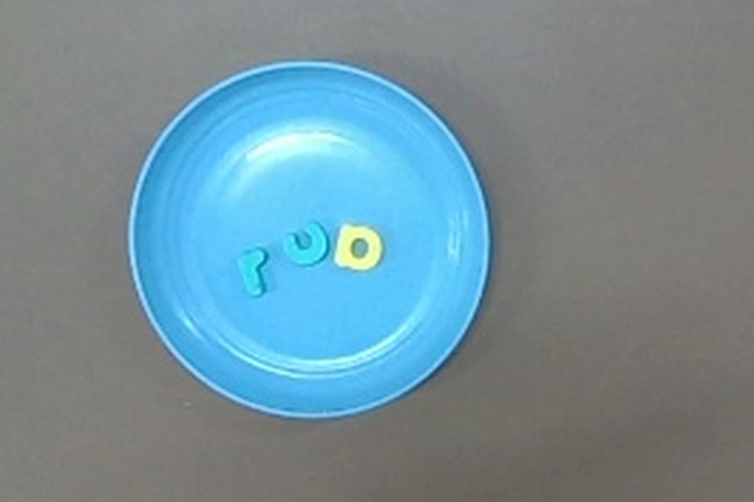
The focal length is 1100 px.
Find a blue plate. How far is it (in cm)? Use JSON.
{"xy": [310, 219], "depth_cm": 61.9}
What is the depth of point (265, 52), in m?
0.61
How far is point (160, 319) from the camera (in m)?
0.61
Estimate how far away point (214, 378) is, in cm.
62.2
